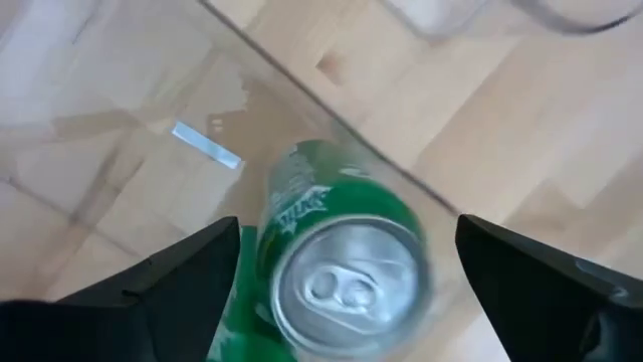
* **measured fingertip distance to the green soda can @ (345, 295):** 2 cm
